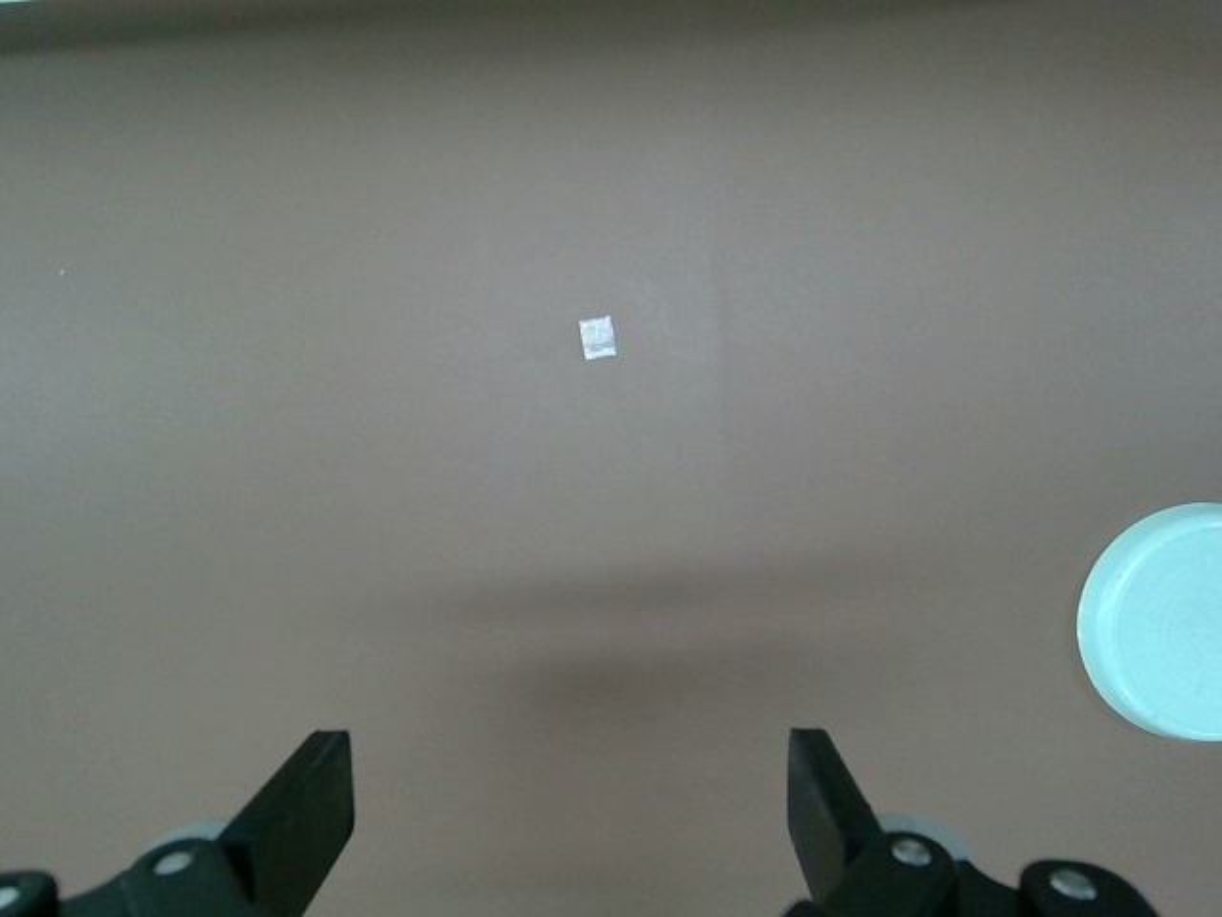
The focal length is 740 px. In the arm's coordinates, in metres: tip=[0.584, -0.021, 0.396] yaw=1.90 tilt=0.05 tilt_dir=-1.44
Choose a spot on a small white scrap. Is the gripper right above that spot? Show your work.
Small white scrap: at (596, 329)
Going straight down, the gripper lands at: (629, 507)
Offset right in the image ~ -0.023 m
Offset up in the image ~ 0.135 m
Image right, in the arm's axes = (cos(yaw), sin(yaw)) = (cos(1.90), sin(1.90)) = (-0.323, 0.946)
Image up, in the arm's axes = (-sin(yaw), cos(yaw)) = (-0.946, -0.323)
Move = offset right * image right + offset up * image up = -0.023 * (-0.323, 0.946) + 0.135 * (-0.946, -0.323) = (-0.120, -0.065) m
Goal = tip + move = (0.584, -0.021) + (-0.120, -0.065) = (0.464, -0.086) m
Distance to move = sqrt((-0.120)**2 + (-0.065)**2) = 0.136 m
Lined up (within 0.02 m)? 0.136 >= 0.02, so no
